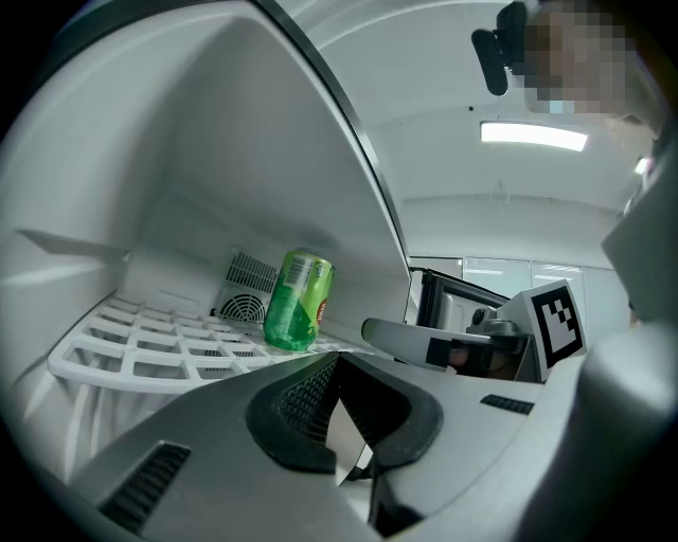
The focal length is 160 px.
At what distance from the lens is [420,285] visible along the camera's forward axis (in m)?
0.291

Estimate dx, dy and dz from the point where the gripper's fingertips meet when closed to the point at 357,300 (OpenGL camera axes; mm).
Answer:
(32, -7, -225)

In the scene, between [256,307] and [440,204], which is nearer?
[256,307]

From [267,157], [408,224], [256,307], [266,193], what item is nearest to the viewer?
[267,157]

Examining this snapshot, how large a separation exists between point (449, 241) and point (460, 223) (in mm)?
341

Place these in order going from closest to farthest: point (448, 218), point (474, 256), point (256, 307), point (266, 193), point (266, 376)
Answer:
1. point (266, 376)
2. point (266, 193)
3. point (256, 307)
4. point (474, 256)
5. point (448, 218)

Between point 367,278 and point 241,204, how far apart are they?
10.33 inches

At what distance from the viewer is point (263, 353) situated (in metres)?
0.130

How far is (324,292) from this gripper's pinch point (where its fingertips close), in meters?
0.081

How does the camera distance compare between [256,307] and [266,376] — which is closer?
[266,376]

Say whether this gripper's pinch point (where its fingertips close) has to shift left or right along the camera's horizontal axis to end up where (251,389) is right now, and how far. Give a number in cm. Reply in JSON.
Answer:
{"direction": "left", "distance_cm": 4.5}

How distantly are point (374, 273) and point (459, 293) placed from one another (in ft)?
0.585

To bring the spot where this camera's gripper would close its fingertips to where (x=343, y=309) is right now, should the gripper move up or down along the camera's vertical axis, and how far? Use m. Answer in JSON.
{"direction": "down", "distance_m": 0.029}

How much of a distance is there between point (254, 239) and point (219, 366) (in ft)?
0.651

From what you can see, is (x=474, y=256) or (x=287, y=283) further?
(x=474, y=256)

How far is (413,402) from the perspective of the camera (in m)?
0.047

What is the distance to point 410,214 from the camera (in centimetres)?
255.3

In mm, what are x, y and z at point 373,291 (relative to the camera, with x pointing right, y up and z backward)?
(72, -41, -325)

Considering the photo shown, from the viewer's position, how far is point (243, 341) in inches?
5.59

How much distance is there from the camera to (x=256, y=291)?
24.6 centimetres

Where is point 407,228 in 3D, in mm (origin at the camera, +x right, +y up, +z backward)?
(1165, 745, -2541)

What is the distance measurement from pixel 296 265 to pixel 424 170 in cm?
265.5

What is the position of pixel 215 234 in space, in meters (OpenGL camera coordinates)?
(-0.167, 0.051, -0.183)

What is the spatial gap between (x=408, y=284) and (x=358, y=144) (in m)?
0.265

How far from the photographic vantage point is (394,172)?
2129mm

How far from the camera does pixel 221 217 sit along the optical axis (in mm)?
185

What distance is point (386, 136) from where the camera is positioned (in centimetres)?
163.4
